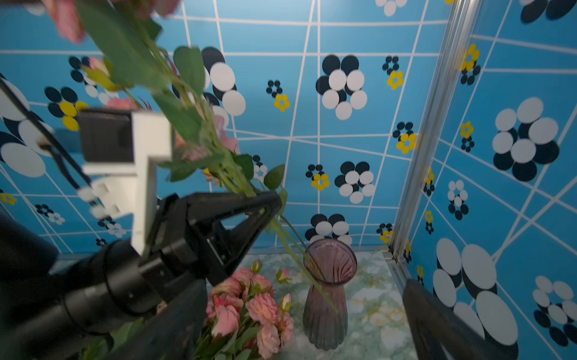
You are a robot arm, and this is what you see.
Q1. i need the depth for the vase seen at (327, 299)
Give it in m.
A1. 0.353 metres

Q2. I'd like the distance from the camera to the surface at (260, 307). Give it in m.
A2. 0.409 metres

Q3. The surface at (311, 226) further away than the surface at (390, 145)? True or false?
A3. true

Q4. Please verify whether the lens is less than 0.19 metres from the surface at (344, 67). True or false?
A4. false

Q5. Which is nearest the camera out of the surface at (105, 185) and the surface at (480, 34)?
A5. the surface at (105, 185)

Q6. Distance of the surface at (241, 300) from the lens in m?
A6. 0.458 metres

